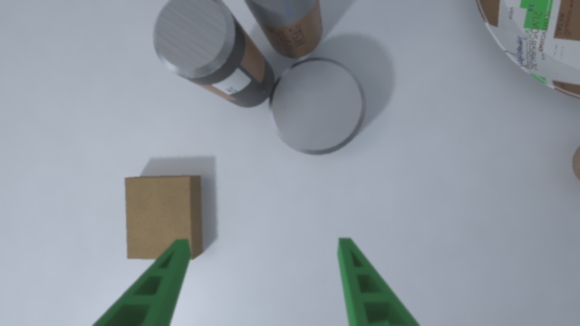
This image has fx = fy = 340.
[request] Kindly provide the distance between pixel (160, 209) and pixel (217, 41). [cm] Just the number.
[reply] 19
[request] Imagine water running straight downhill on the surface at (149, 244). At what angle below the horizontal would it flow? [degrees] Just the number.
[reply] 0
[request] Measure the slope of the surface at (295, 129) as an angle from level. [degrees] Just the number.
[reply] 0
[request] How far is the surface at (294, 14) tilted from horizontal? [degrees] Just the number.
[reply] 90
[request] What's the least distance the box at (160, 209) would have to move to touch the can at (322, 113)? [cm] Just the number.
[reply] 9
